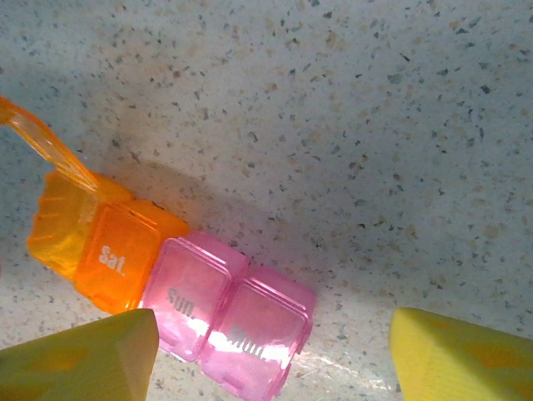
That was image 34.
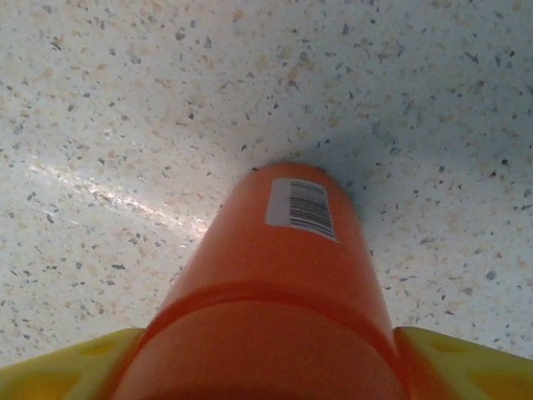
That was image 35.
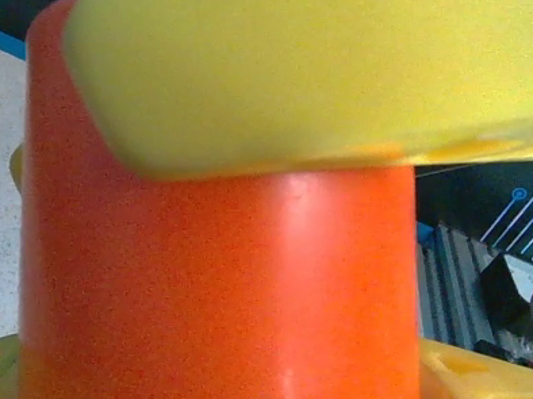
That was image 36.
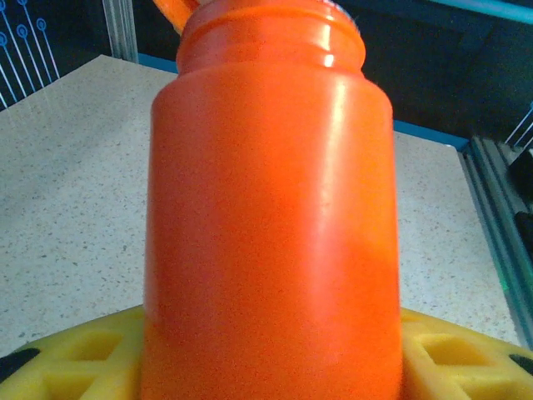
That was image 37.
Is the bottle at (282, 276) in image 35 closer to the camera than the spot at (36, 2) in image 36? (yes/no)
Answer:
Yes.
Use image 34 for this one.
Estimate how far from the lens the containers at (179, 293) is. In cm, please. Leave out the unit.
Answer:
11.2
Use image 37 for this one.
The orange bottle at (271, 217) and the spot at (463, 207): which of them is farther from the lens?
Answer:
spot at (463, 207)
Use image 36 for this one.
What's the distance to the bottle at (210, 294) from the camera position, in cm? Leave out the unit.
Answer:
5.8
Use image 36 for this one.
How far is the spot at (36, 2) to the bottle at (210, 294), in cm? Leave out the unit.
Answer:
75.8
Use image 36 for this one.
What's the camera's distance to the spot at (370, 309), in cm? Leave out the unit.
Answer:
6.5
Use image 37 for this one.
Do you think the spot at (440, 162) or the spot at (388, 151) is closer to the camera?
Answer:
spot at (388, 151)
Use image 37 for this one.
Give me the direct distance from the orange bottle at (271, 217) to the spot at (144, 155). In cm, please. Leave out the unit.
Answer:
43.5
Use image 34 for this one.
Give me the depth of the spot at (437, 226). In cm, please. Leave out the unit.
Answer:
10.9
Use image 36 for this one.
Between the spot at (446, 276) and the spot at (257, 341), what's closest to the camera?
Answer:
spot at (257, 341)
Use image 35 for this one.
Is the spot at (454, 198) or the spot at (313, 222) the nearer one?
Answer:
spot at (313, 222)
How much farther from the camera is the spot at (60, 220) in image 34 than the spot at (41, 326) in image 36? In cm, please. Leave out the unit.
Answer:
6.2
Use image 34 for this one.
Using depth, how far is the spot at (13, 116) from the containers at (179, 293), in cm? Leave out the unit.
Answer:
7.1
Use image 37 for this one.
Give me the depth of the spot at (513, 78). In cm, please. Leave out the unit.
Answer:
54.5
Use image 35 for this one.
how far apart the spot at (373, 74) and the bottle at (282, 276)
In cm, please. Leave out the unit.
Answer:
9.0
